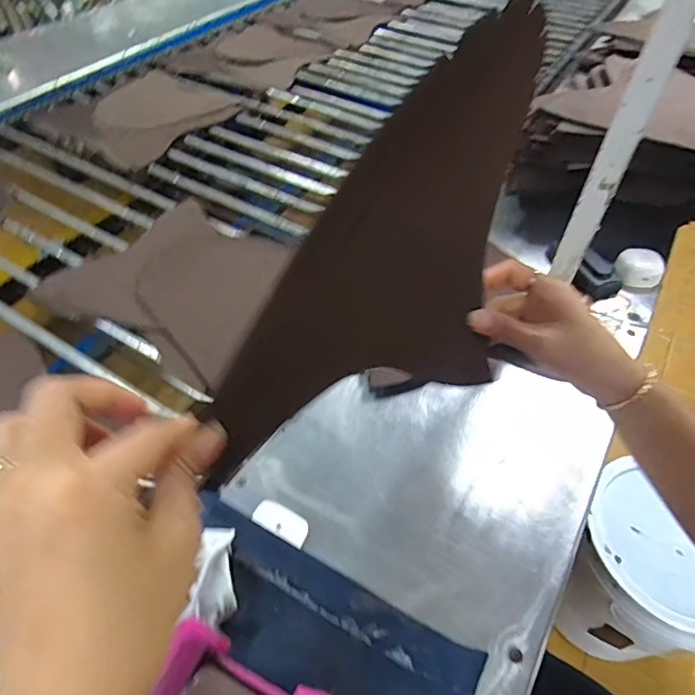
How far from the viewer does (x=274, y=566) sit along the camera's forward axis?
422 millimetres

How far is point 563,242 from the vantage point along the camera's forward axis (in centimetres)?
60.4

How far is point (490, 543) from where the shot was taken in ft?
1.454

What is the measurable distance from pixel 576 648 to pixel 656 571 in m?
0.365

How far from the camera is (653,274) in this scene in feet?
2.095

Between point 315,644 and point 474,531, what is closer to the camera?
point 315,644

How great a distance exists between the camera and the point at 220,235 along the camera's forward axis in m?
0.742

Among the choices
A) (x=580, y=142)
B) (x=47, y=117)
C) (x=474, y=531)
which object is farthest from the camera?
(x=47, y=117)

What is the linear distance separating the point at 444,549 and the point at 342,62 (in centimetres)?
106.0

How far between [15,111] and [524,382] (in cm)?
107.0

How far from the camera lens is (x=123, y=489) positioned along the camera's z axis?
17.5 cm

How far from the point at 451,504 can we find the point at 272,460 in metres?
0.178

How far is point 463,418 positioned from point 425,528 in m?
0.122

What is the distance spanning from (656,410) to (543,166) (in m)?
0.451

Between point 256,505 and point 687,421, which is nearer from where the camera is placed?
point 687,421

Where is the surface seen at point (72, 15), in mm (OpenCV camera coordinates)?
(-746, -902, 1343)

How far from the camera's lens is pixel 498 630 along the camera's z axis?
0.400 metres

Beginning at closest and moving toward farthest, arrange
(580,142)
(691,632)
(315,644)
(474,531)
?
1. (315,644)
2. (474,531)
3. (580,142)
4. (691,632)

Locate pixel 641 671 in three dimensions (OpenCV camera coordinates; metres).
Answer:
(0.603, 0.663, 1.013)

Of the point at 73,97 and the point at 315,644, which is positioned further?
the point at 73,97

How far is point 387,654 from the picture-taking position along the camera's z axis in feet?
1.253

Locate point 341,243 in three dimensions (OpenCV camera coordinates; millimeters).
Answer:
(-5, -80, 379)

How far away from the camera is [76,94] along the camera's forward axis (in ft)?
3.398
